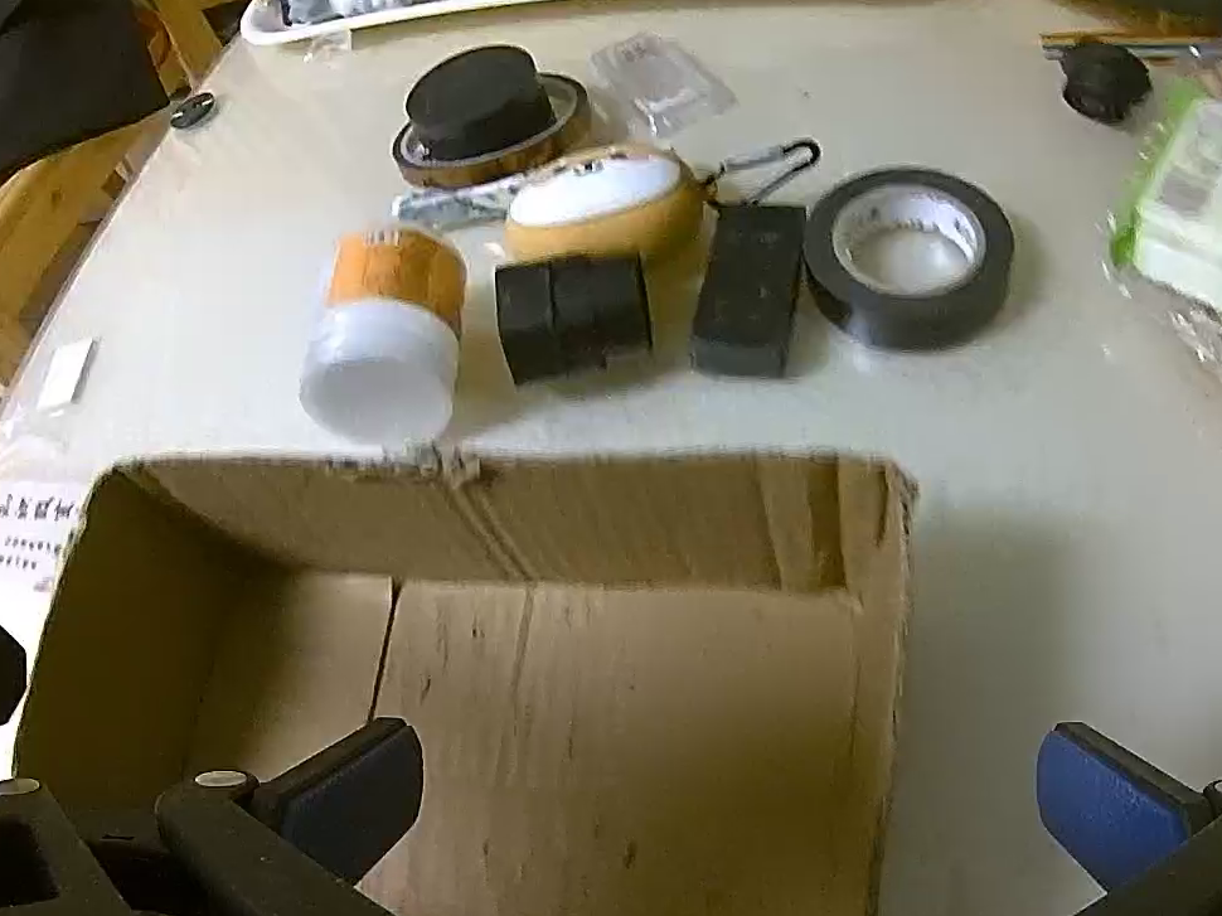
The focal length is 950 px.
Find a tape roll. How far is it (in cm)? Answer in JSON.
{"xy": [910, 242], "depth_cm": 33.3}
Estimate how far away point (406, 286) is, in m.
0.290
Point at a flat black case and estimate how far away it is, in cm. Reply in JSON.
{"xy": [748, 290], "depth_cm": 31.2}
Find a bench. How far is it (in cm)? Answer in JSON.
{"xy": [1187, 586], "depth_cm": 26.0}
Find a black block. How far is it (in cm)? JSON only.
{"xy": [576, 318], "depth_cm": 29.3}
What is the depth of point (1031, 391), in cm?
29.8
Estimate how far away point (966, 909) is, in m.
0.230
